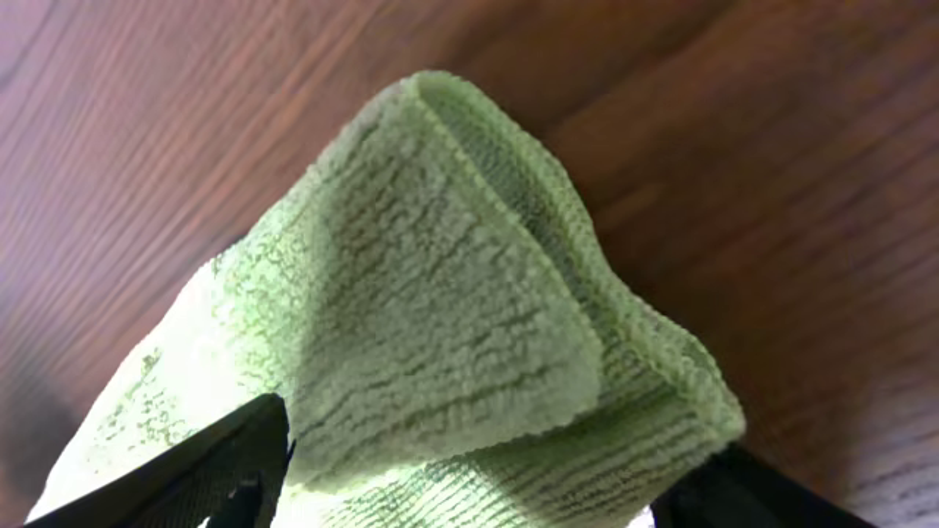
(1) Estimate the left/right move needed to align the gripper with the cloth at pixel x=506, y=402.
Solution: 8 mm right
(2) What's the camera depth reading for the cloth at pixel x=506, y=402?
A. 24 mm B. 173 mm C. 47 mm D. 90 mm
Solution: D
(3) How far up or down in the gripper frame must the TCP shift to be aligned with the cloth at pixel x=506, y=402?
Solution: 10 mm up
